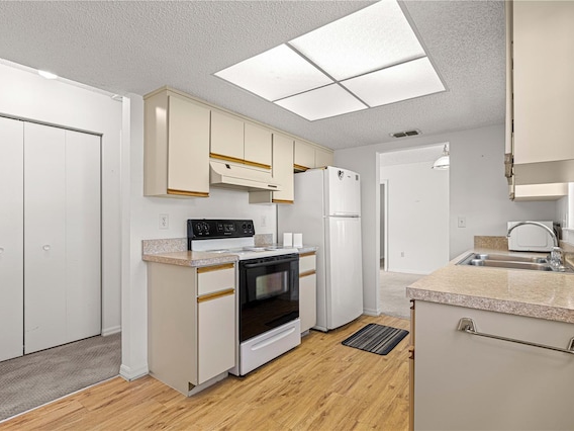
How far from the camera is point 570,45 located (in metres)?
1.03

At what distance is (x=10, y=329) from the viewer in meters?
2.68

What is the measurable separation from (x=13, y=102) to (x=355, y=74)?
2810mm

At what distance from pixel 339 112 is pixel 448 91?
901 millimetres

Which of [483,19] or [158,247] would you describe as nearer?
[483,19]

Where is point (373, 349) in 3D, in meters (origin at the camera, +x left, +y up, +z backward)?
(-0.79, -1.22, -2.91)

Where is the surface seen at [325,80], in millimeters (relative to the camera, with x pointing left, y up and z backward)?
(-276, 958, -2268)

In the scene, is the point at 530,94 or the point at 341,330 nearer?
the point at 530,94

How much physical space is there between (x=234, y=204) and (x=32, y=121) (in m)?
1.91

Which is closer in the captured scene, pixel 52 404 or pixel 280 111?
pixel 52 404

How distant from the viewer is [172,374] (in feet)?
7.38

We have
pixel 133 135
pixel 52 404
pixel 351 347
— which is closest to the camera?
pixel 52 404

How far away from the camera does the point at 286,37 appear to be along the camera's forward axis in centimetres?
172

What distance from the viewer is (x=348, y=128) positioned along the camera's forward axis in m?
3.34

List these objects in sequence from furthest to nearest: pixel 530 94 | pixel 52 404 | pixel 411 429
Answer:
pixel 52 404 → pixel 411 429 → pixel 530 94

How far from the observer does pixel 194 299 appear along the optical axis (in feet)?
6.89

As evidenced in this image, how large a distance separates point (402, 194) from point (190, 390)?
590 cm

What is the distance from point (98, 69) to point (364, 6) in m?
1.67

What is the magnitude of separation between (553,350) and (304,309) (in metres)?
2.30

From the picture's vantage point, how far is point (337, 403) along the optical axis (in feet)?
6.76

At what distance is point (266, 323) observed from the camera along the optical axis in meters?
2.62

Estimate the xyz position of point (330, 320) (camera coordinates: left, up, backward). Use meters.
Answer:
(-0.46, -1.10, -3.35)

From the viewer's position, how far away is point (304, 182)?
353 centimetres
